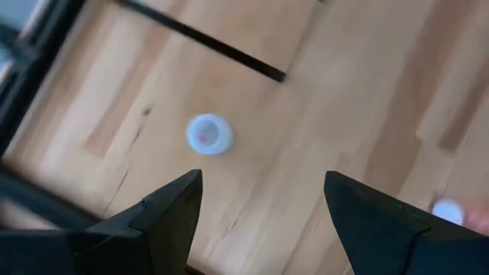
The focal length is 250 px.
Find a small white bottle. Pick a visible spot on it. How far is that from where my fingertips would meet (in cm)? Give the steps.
Where the fingertips would meet: at (268, 182), depth ≈ 11.0 cm
Small white bottle: at (208, 133), depth ≈ 25.3 cm
Ahead = object depth − fingertip depth = 25.3 − 11.0 = 14.3 cm
Right of the fingertips ≈ -4.9 cm
Down from the fingertips ≈ -2.5 cm
Straight-line distance = √(ahead² + right² + down²) = √(14.3² + (-4.9)² + (-2.5)²) = 15.3 cm
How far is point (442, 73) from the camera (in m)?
0.253
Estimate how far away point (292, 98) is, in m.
0.256
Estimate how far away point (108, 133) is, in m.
0.258
